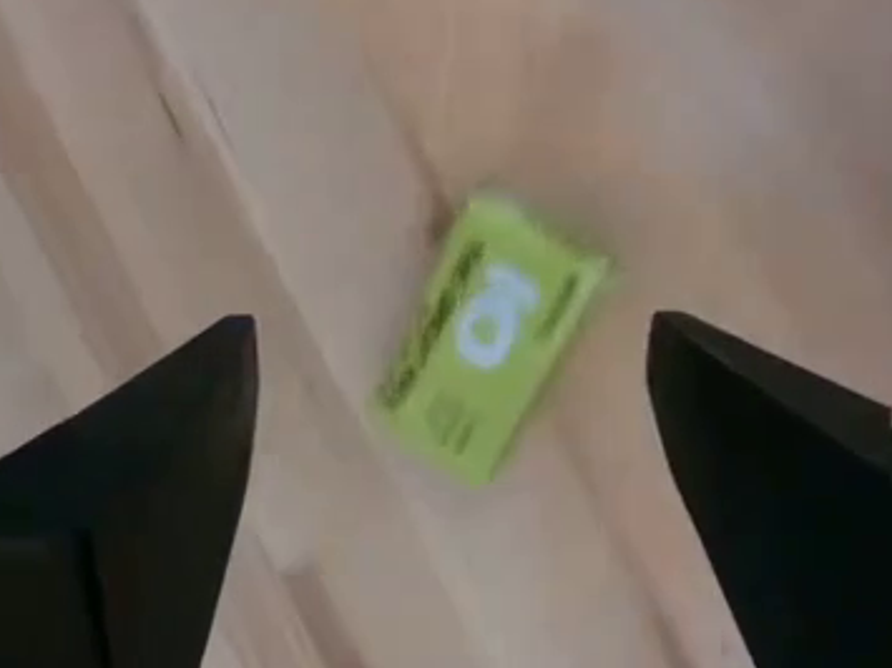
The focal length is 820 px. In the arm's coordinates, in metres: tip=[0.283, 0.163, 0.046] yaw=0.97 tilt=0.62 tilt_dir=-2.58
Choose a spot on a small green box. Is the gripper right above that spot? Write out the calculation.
Small green box: at (491, 335)
Going straight down, the gripper lands at: (582, 301)
Offset right in the picture ≈ -0.017 m
Offset up in the picture ≈ -0.008 m
Picture right, in the arm's axes = (cos(yaw), sin(yaw)) = (cos(0.97), sin(0.97)) = (0.565, 0.825)
Picture up, in the arm's axes = (-sin(yaw), cos(yaw)) = (-0.825, 0.565)
Move = offset right × picture right + offset up × picture up = -0.017 × (0.565, 0.825) + (-0.008) × (-0.825, 0.565) = (-0.003, -0.019) m
New position = tip + move = (0.283, 0.163) + (-0.003, -0.019) = (0.280, 0.144) m
Distance to move = √((-0.003)² + (-0.019)²) = 0.019 m
Lined up (within 0.02 m)? 0.019 < 0.02, so yes
